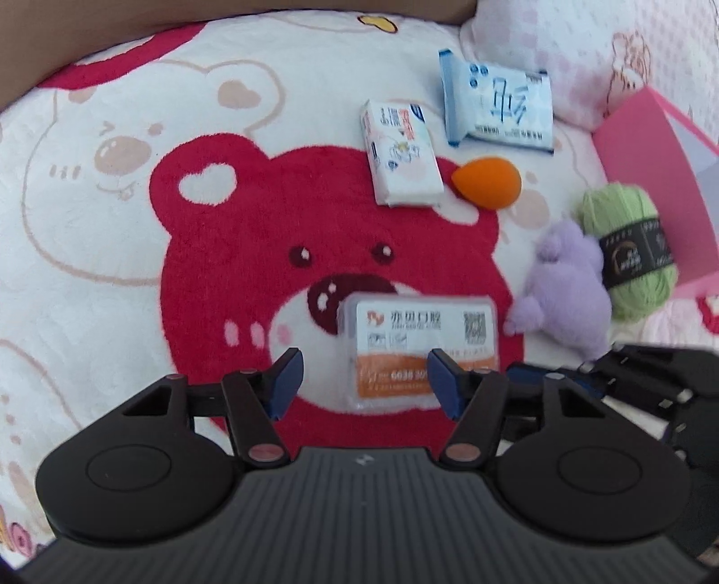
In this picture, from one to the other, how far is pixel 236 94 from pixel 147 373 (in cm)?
19.4

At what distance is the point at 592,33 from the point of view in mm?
215

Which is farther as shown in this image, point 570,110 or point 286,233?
point 570,110

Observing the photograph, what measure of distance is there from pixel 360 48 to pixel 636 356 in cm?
30.5

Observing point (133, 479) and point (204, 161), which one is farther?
point (204, 161)

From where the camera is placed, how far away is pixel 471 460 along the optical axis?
0.057 meters

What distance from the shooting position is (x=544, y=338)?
21.4 cm

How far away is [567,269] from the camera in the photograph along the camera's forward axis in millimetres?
206

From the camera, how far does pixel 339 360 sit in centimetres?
17.6

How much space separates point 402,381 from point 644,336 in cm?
27.2

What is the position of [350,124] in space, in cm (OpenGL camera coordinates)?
(-0.8, 10.8, -22.1)

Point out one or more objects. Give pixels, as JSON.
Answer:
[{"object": "pink box", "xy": [652, 180]}, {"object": "case", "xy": [420, 348]}]

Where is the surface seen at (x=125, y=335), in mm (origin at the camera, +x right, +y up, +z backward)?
(-131, -32, -150)

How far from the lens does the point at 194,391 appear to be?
0.291 feet

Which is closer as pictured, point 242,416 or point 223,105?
point 242,416

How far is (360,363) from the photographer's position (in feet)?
0.502

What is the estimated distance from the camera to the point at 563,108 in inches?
10.67

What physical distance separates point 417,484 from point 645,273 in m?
0.252
